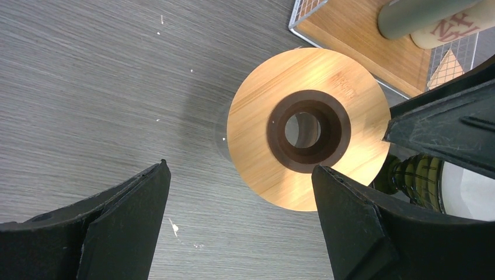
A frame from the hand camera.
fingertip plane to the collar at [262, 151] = 1.1 inches
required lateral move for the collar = Right
